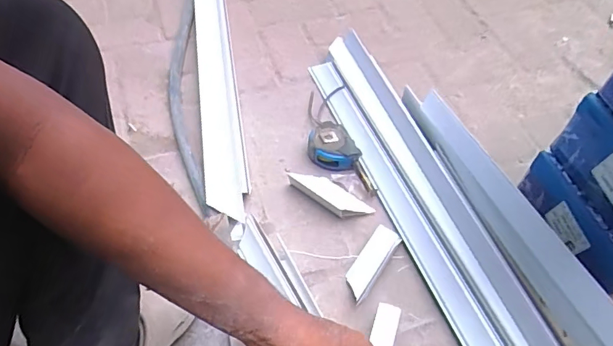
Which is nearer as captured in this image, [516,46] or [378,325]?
[378,325]

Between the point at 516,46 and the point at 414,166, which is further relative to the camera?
the point at 516,46

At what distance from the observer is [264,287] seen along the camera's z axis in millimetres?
390

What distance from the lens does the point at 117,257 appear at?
0.349m

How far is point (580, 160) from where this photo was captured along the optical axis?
0.670 metres

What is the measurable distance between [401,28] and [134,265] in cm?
92.1

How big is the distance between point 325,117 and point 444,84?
0.290 m

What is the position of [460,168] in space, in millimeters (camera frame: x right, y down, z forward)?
(270, -7, 800)

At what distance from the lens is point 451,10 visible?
3.769 feet

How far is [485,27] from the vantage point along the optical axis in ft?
3.699

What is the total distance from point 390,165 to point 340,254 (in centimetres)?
22.1

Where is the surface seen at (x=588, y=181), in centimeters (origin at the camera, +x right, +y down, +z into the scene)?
(41.0, 1.3, 66.6)

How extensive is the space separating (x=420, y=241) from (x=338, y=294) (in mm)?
204

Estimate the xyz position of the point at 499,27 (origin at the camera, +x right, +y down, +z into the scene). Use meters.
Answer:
(0.472, -0.356, 1.122)

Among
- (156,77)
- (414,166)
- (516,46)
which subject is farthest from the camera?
(516,46)

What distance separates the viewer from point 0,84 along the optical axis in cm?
29.6

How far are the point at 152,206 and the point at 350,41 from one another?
0.716m

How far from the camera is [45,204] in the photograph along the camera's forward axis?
0.315m

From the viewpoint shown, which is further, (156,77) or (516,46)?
(516,46)

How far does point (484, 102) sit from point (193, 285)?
802 mm

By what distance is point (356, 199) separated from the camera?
78.9 centimetres

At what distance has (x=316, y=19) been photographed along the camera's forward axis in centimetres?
113.0

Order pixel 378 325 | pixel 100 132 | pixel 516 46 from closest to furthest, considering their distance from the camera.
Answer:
pixel 100 132
pixel 378 325
pixel 516 46
